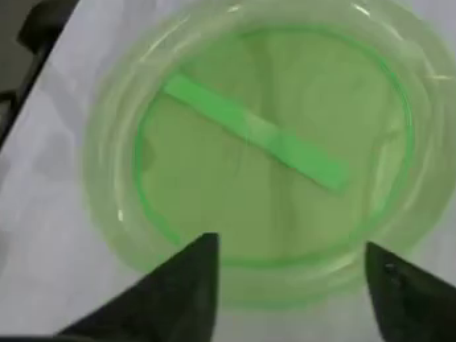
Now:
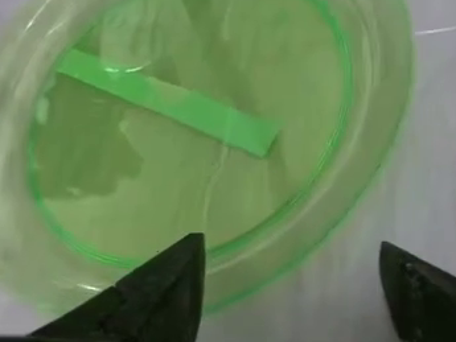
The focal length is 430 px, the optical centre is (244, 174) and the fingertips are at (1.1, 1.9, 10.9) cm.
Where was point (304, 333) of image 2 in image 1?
out of view
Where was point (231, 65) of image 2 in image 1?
[315, 112]
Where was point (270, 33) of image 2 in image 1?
[348, 92]
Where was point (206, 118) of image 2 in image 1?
[290, 153]
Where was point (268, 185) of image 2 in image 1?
[338, 216]
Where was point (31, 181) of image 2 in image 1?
[136, 182]
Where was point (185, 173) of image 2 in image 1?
[270, 195]
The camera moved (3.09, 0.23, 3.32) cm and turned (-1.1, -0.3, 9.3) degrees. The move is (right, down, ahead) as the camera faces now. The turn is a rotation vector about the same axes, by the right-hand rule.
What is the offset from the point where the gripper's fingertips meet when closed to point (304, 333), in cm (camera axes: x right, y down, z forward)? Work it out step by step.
Same point in image 1: out of view, so can't triangulate
Estimated depth ~ 10.5 cm
Right of the camera = (x - centre x) * depth / focal length = (304 - 244) * 10.5 / 430 = 1.5 cm
Down from the camera = (y - centre y) * depth / focal length = (333 - 174) * 10.5 / 430 = 3.9 cm
From the fingertips = (right, down, depth) - fingertips = (1.5, 3.9, 10.5) - (1.1, 1.9, 10.9) = (0.4, 2.0, -0.4) cm
Between the fingers? maybe
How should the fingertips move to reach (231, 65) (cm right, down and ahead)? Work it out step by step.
Same point in image 1: (315, 112)
Lens distortion: small
Corrected for the turn = (315, 112) rotated by (1.1, 0.3, -9.3) degrees = (306, 93)
Parallax in x = 306 - 231 = 75 px
Pixels from centre = 306 - 244 = 62 px
Depth = (focal length * move right - pixels from centre * move ahead) / parallax = (430 * 3.09 - 62 * 3.32) / 75 = (1328.7 - 205.84) / 75 = 1122.86 / 75 = 15.0 cm
Right of the camera = (x - centre x) * depth / focal length = (231 - 244) * 15.0 / 430 = -0.5 cm
Down from the camera = (y - centre y) * depth / focal length = (65 - 174) * 15.0 / 430 = -3.8 cm
From the fingertips = (right, down, depth) - fingertips = (-0.5, -3.8, 15.0) - (1.1, 1.9, 10.9) = (-1.6, -5.7, 4.1) cm
Between the fingers? no
